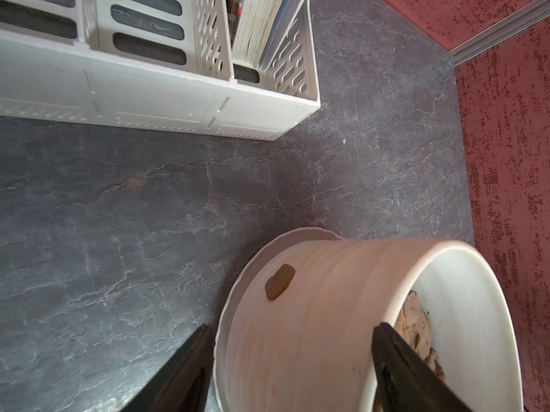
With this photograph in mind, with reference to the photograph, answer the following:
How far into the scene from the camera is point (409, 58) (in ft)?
1.53

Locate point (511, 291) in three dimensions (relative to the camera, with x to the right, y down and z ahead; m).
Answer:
(0.599, 0.203, 0.536)

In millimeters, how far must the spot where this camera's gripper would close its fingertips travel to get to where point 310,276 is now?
64

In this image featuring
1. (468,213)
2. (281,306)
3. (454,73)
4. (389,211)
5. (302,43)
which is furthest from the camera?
(454,73)

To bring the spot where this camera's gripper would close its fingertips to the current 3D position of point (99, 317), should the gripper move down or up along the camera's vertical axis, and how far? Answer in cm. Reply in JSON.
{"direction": "down", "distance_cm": 3.0}

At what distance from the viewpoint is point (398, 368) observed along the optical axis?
7.0cm

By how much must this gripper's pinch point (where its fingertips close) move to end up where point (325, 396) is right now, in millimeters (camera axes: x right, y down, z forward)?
(14, 29, 5)

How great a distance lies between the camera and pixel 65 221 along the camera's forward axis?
0.608 feet

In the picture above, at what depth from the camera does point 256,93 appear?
0.17 metres

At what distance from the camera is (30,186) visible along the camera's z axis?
0.585 ft

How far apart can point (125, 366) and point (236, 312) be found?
0.301 ft

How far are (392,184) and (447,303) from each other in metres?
0.23

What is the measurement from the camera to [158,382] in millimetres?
69

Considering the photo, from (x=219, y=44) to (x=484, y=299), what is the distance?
0.937 feet

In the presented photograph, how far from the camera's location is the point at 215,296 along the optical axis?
0.23 metres

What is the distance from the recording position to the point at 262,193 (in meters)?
0.27

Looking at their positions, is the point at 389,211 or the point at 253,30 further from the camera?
the point at 389,211

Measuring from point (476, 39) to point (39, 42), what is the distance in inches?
33.91

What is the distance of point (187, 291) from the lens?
0.723 ft

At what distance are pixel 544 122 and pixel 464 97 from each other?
0.632 ft

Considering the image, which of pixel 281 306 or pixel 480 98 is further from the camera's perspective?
pixel 480 98

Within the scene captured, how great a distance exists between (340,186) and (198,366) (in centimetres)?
28.9

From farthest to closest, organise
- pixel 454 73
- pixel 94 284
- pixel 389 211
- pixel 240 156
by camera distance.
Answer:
pixel 454 73
pixel 389 211
pixel 240 156
pixel 94 284

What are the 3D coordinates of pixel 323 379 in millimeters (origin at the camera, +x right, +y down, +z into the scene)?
(23, 75, 105)

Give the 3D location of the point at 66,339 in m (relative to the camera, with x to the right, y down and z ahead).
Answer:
(-0.149, 0.090, 0.179)

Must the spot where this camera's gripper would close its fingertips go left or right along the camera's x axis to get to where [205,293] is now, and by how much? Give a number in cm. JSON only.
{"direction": "left", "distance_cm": 7.3}

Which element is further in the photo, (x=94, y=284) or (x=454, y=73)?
(x=454, y=73)
